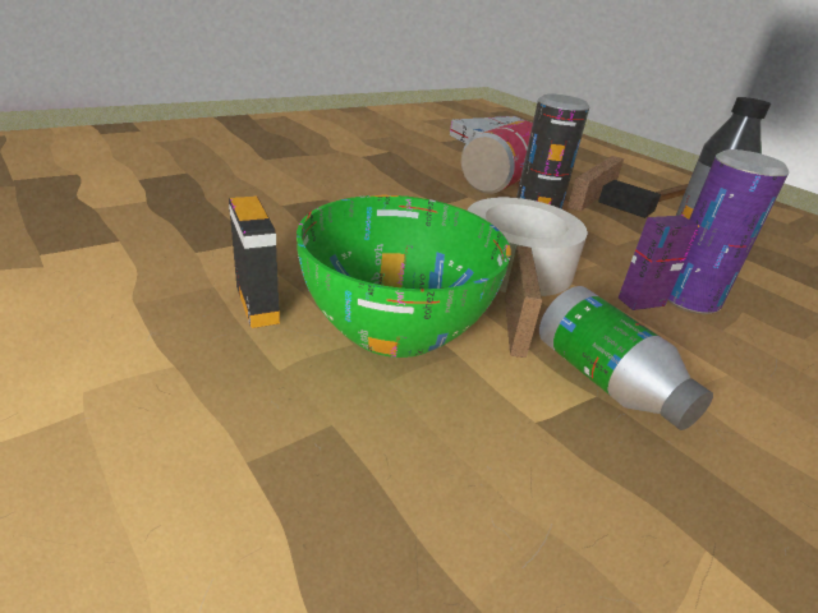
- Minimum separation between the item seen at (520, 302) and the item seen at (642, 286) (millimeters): 96
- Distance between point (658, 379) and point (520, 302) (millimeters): 103
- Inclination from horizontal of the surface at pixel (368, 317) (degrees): 76
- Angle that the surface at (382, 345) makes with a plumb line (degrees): 34
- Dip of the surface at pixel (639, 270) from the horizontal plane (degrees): 90
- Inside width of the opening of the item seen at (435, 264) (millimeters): 142
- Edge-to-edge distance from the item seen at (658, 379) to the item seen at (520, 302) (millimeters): 6
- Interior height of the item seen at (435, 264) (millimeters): 76
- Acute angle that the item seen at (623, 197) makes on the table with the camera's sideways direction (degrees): 41
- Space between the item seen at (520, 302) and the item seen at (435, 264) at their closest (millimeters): 17
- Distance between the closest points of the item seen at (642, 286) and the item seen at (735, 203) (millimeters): 6
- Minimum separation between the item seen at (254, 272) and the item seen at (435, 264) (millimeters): 14
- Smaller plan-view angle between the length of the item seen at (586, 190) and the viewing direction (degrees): 32
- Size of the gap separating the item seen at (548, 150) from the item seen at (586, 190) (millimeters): 40
